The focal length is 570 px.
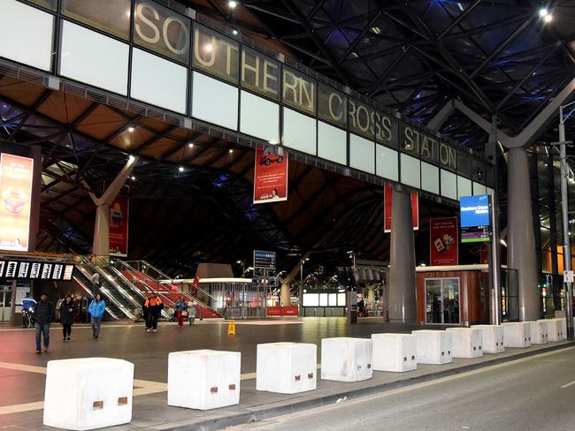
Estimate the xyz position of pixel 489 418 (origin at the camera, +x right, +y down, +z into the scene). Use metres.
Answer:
(2.93, 2.94, 8.32)

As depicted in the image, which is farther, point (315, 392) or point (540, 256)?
point (540, 256)

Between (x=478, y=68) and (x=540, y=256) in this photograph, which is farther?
(x=540, y=256)

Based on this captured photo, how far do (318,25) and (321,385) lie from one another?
20.4 metres

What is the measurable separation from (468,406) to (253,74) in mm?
10295

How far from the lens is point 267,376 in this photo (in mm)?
10109

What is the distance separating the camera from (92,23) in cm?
1212

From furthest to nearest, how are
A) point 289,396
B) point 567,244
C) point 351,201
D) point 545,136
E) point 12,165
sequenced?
point 351,201 → point 545,136 → point 12,165 → point 567,244 → point 289,396

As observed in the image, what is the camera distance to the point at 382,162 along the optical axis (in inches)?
805

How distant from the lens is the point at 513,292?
1244 inches

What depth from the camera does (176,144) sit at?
1801 inches

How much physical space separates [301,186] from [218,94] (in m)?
46.7

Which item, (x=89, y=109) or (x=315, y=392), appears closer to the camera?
(x=315, y=392)

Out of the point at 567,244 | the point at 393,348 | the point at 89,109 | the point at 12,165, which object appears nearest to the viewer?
the point at 393,348

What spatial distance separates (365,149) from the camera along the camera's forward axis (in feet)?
64.7

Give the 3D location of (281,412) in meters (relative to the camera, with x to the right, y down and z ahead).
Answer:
(-0.09, 3.02, 8.82)

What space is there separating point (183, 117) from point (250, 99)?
250cm

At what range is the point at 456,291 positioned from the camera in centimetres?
3312

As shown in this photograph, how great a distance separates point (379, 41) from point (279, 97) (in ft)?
47.9

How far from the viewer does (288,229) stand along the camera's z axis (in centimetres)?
6969

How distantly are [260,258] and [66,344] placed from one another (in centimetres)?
3103

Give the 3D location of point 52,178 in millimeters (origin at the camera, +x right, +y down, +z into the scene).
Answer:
(-25063, -3918, 61344)

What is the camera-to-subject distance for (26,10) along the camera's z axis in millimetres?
10977
